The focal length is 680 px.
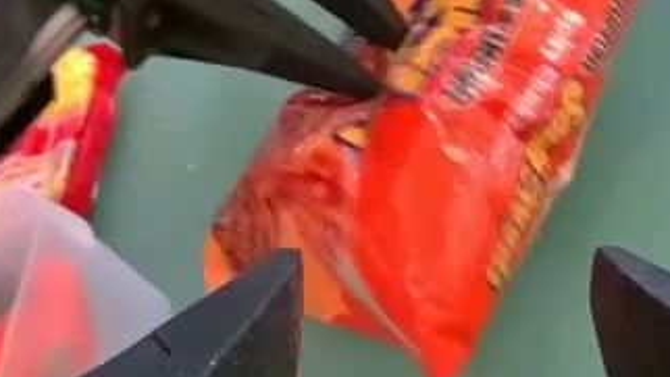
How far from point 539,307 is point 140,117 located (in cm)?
21.5

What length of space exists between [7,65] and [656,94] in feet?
0.60

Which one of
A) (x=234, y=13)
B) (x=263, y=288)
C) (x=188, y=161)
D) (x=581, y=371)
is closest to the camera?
(x=263, y=288)

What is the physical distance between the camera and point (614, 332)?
0.10 meters

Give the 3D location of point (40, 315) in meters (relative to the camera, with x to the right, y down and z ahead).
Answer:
(-0.082, 0.035, 0.200)

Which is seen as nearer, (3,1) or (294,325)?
(294,325)

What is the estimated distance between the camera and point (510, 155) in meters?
0.18

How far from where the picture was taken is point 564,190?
199mm

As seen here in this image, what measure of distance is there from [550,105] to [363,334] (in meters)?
0.09

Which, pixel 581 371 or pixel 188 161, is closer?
pixel 581 371

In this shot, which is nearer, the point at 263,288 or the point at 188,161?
the point at 263,288

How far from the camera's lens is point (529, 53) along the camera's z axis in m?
0.18

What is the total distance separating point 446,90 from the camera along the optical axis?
0.19 metres

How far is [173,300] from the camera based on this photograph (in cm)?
25.9

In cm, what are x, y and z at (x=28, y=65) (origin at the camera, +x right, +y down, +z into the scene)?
(-8.0, -3.3, 18.7)

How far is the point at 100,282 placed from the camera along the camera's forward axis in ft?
0.74

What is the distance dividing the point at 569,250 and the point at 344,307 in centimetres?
6.8

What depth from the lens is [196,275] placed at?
259 mm

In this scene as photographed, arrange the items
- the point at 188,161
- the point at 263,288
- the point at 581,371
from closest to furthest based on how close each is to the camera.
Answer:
the point at 263,288
the point at 581,371
the point at 188,161

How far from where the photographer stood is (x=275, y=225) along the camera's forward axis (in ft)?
0.71

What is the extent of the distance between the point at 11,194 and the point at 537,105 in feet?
0.52

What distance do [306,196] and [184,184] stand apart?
97 mm

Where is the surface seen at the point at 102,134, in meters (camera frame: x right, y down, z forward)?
(-0.104, -0.025, 0.321)
